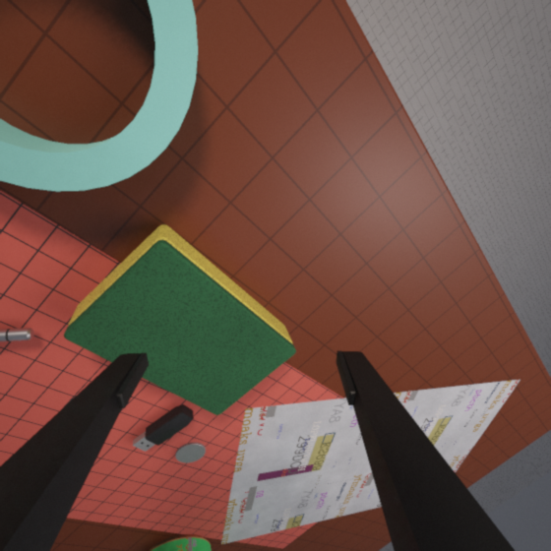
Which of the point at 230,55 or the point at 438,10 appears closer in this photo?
the point at 230,55

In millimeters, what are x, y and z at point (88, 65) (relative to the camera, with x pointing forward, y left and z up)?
(122, 73, 82)

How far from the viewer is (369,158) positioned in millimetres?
170

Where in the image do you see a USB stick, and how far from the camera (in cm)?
[164, 427], 21.4 cm

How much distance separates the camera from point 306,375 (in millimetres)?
241

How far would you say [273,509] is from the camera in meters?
0.326

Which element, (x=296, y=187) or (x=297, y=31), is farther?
(x=296, y=187)

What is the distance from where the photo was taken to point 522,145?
1.222 m

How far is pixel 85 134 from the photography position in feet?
0.434

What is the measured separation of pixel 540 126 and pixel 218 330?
5.225ft

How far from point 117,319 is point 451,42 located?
127.2 centimetres

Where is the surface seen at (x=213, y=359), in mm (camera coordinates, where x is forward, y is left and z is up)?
(174, 35, -47)

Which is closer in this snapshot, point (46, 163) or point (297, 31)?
point (46, 163)

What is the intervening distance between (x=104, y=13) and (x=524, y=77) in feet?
4.831

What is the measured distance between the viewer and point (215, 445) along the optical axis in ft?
0.828

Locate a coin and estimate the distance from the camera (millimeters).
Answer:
[190, 452], 245 millimeters

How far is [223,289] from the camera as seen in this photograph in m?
0.157

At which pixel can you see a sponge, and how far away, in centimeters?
[182,324], 15.8 centimeters

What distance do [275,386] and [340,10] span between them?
225 mm

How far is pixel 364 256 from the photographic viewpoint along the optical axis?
0.201 metres
